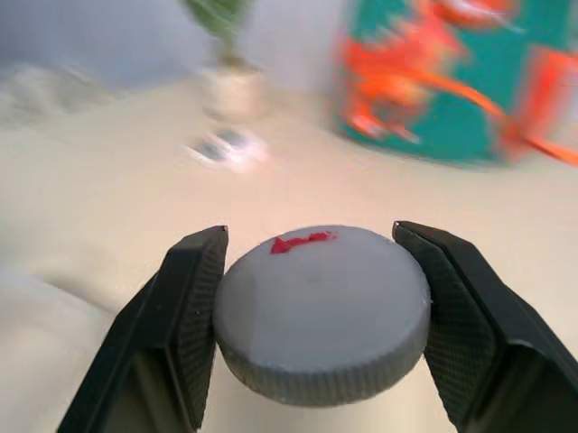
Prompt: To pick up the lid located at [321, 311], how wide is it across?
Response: 4.3 cm

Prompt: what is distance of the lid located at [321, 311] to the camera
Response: 6.9 cm

